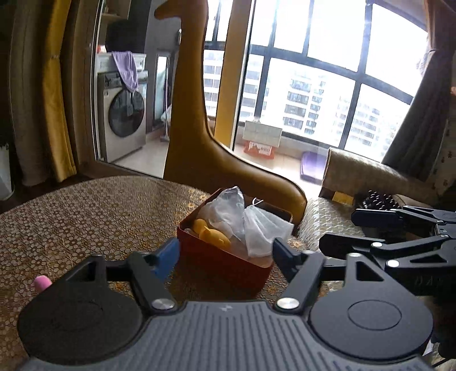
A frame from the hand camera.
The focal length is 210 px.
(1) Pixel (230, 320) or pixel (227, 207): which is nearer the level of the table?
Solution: pixel (227, 207)
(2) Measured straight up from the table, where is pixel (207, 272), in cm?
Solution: 0.0
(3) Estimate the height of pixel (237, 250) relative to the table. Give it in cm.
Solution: 5.1
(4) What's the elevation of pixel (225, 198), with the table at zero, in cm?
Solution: 8.5
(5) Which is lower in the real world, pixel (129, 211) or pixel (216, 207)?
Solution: pixel (129, 211)
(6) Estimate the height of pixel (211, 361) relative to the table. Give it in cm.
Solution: 26.5
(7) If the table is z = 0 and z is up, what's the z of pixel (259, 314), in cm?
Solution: 26.1
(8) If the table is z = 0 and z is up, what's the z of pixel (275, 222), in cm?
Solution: 9.3
